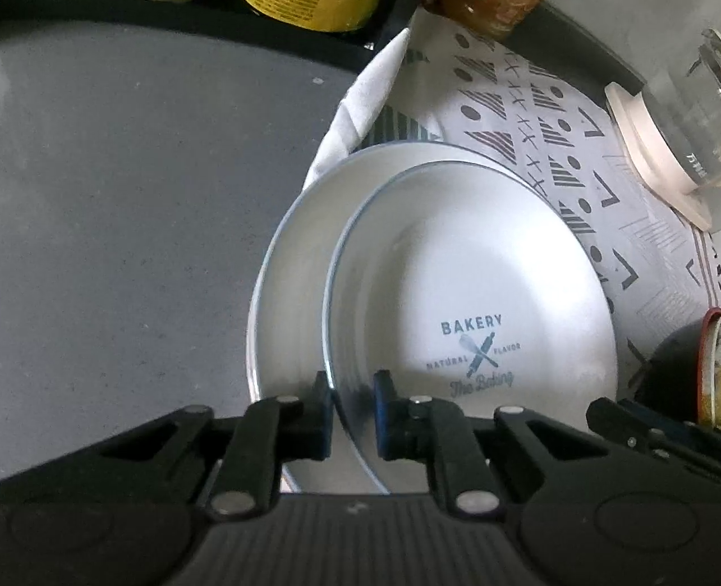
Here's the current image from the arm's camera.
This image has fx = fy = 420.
| viewer distance to the surface at (387, 150) | 18.6 cm. |
| the grey worktop seen at (80, 187) camera distance | 17.4 cm. |
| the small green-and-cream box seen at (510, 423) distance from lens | No small green-and-cream box in view. |
| range to the bigger white plate seen at (293, 266) | 15.9 cm. |
